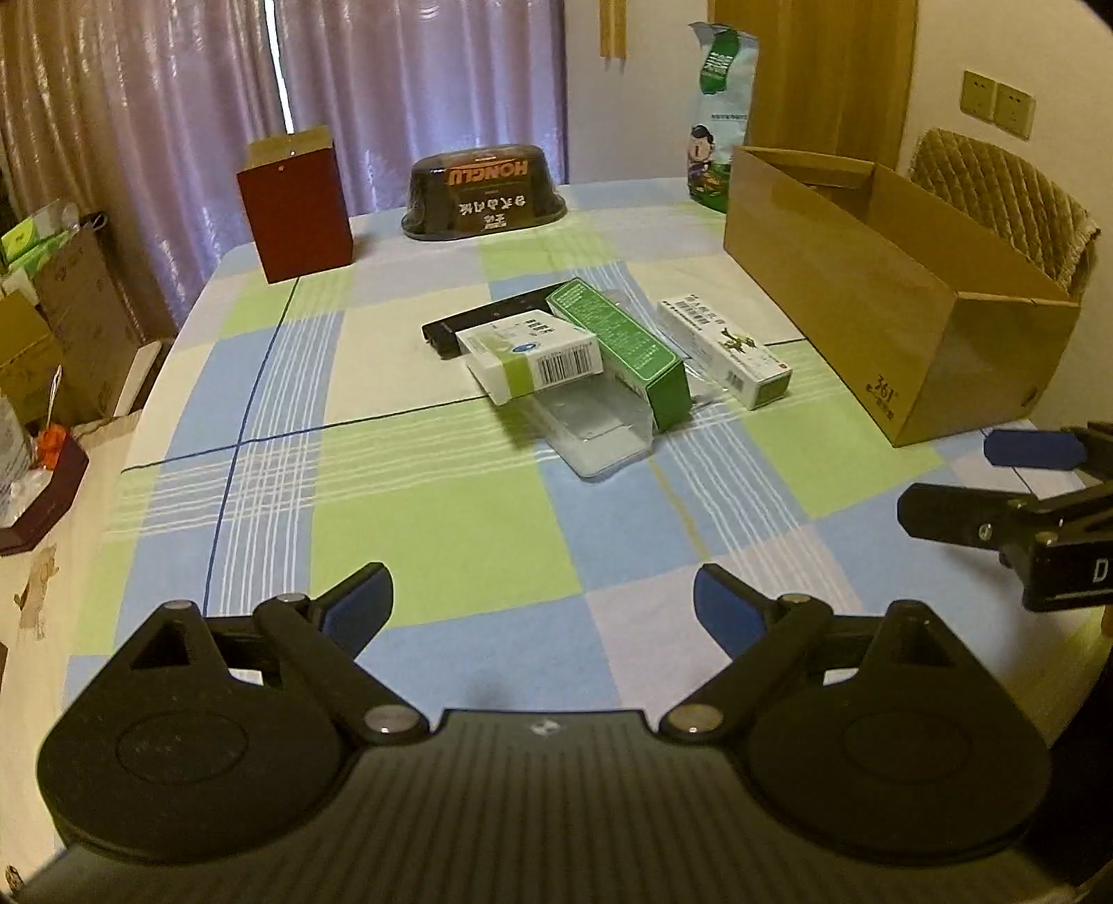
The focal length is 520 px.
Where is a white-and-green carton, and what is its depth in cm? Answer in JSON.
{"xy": [635, 356], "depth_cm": 31.2}
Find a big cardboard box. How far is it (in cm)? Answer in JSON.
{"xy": [937, 321], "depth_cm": 25.3}
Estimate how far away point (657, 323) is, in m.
0.439
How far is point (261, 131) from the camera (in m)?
1.134
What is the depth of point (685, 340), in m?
0.402
